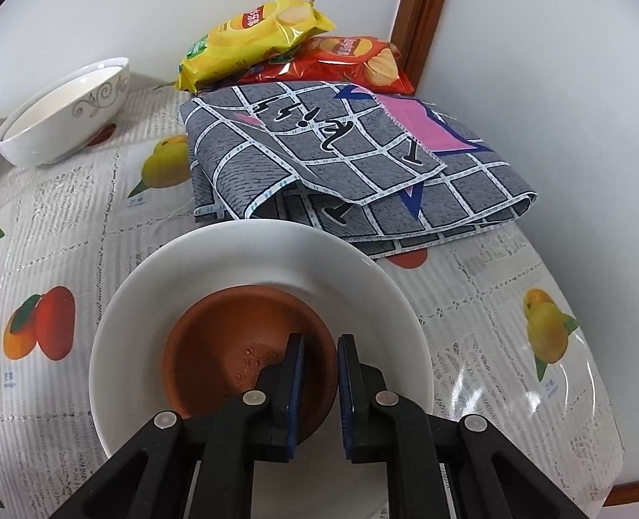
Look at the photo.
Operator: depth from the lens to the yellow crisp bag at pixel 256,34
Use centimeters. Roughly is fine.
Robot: I'd estimate 24 centimeters.
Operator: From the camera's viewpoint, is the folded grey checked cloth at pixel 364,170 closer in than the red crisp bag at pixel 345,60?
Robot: Yes.
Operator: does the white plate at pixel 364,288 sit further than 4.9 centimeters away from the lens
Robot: Yes.
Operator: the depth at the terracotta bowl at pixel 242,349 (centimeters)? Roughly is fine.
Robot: That's 12 centimeters.
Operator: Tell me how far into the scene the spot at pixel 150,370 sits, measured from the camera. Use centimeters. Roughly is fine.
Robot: That's 10 centimeters.
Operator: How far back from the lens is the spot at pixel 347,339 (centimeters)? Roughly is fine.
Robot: It's roughly 11 centimeters from the lens.
